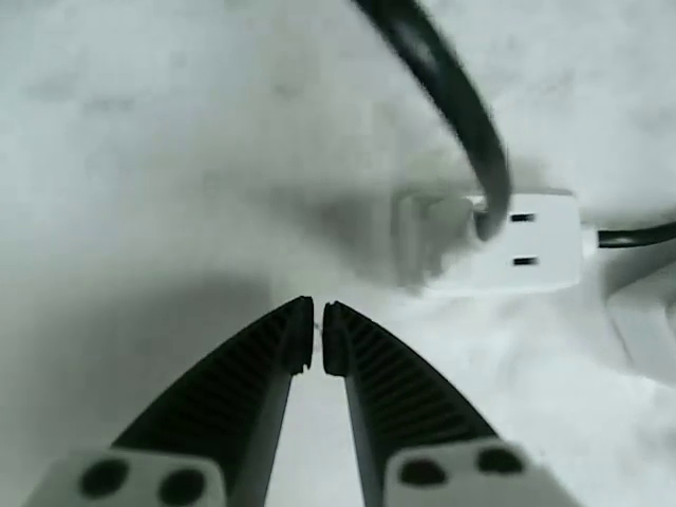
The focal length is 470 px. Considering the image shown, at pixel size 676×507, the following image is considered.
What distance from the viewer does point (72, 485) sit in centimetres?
6.8

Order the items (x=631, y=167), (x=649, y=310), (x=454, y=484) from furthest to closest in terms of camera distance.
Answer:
(x=631, y=167) > (x=649, y=310) > (x=454, y=484)

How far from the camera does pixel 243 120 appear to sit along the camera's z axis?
0.483 feet

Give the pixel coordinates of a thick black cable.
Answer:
[444, 85]

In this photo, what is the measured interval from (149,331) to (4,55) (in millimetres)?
93

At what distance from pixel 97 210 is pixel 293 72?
0.237 feet

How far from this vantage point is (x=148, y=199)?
5.62 inches

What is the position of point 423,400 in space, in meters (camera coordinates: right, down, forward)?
(0.015, 0.029, 0.095)

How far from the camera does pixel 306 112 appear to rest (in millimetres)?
149

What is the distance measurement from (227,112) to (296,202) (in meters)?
0.04

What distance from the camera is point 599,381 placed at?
0.15 metres

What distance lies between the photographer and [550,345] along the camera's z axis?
153mm

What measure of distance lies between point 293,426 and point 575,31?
158 millimetres

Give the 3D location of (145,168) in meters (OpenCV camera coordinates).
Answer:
(-0.061, -0.026, 0.143)

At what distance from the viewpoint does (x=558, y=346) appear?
15.3 cm

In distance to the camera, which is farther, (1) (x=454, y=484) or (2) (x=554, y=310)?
(2) (x=554, y=310)

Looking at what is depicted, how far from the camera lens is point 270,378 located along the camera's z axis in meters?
0.10

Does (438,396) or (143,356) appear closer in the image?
(438,396)
